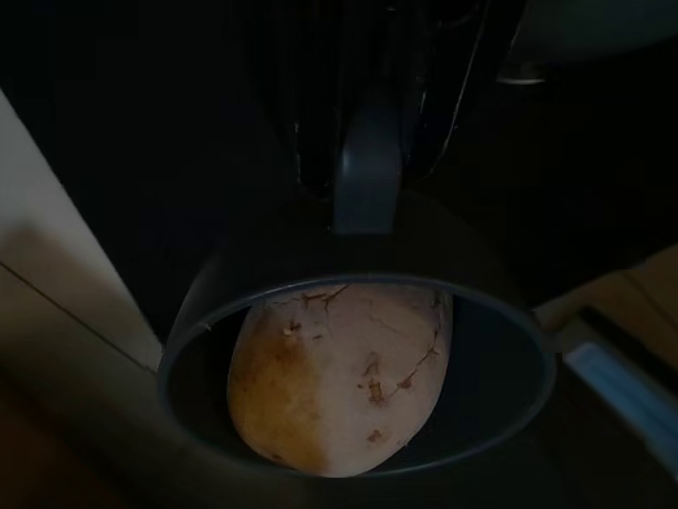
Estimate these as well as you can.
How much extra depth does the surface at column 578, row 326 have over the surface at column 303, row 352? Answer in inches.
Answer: 24.2 inches farther.
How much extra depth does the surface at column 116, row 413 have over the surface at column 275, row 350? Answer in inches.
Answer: 27.2 inches farther.
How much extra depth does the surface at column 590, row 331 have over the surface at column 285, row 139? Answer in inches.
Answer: 24.4 inches farther.
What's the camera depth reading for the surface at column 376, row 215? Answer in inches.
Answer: About 3.3 inches from the camera.
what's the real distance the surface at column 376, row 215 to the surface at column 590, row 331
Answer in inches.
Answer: About 27.9 inches, straight-line.
